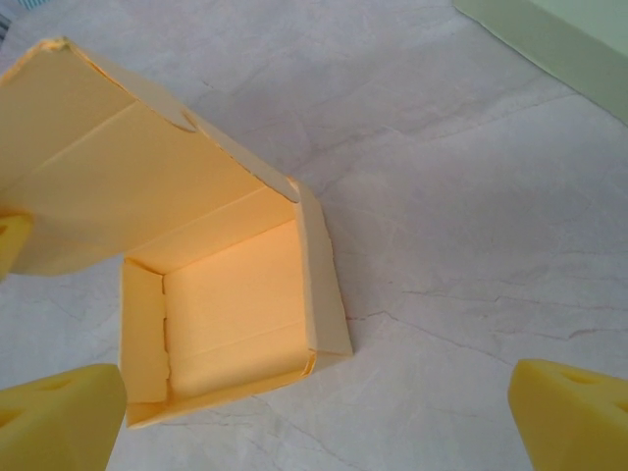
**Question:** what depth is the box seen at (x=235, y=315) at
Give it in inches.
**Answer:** 11

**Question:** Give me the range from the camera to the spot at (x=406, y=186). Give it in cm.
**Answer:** 24

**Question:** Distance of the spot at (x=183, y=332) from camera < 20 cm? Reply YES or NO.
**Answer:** NO.

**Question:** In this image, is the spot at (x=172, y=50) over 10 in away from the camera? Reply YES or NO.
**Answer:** YES.

